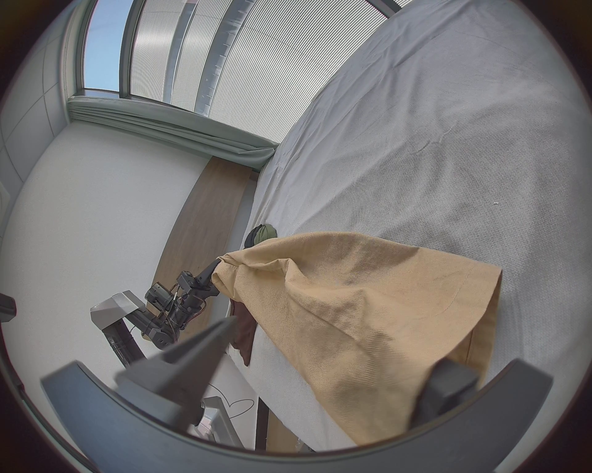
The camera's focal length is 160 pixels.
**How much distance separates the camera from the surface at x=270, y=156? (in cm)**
119.9 cm

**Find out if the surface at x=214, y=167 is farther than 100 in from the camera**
No

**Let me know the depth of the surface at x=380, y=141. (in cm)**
24.0 cm

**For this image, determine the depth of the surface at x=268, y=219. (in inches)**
26.9 in

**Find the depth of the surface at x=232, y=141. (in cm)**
111.1 cm

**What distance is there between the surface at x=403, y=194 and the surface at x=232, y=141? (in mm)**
1333 mm

